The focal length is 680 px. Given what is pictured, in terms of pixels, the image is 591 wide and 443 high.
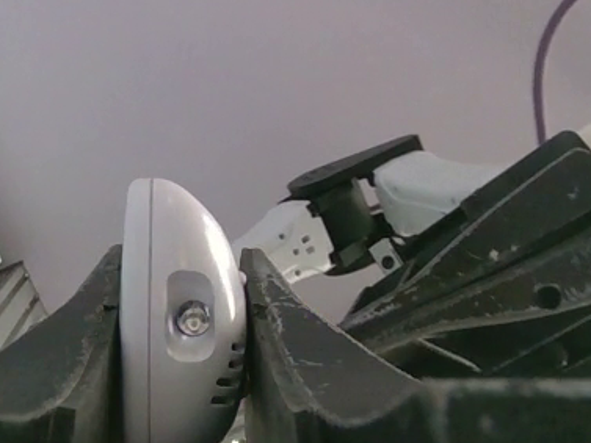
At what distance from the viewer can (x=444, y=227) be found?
0.963 feet

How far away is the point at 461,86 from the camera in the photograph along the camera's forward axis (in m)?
0.863

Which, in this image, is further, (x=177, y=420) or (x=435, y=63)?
(x=435, y=63)

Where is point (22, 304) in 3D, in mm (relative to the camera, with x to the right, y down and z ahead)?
(-314, 96, 745)

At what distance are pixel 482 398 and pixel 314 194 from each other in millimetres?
535

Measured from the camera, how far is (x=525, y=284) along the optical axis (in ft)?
0.790

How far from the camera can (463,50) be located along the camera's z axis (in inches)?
33.63

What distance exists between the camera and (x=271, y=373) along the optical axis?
0.282 ft

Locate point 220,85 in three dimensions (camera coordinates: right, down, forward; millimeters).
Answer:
(-93, -165, 803)

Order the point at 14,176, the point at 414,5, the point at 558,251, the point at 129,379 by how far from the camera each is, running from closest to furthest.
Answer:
the point at 129,379, the point at 558,251, the point at 14,176, the point at 414,5

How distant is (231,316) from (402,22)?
78.6 cm

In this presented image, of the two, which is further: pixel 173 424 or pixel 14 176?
pixel 14 176

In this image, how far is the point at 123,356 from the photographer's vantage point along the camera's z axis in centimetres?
10.0

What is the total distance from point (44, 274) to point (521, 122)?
62.5 cm

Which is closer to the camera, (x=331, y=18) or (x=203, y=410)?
(x=203, y=410)

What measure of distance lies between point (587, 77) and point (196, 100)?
0.491 metres

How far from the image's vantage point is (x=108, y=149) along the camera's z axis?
31.15 inches

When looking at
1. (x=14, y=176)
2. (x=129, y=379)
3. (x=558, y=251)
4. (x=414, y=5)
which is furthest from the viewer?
(x=414, y=5)

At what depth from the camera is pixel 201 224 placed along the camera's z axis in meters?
0.105

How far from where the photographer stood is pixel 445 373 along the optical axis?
0.830ft

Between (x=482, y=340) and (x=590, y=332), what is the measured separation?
45mm

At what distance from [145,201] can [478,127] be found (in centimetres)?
82.1

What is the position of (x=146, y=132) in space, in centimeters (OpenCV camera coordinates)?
(-18.2, -10.8, 79.6)
